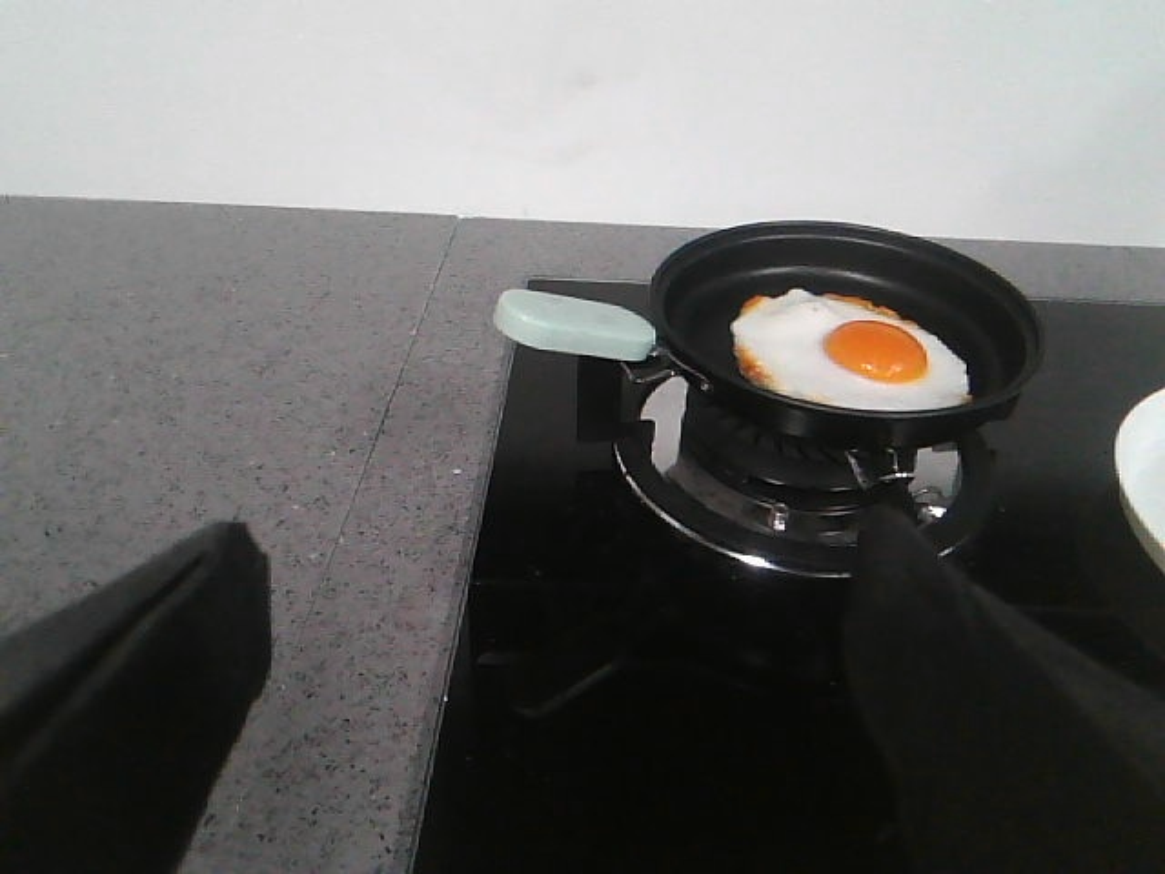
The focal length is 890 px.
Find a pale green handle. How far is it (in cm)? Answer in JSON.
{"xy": [539, 319], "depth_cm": 31.4}
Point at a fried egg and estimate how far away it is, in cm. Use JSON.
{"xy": [834, 350], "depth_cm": 38.4}
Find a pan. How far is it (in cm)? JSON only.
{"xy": [940, 290], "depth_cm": 43.4}
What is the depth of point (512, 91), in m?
0.618
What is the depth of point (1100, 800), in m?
0.067
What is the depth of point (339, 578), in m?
0.372
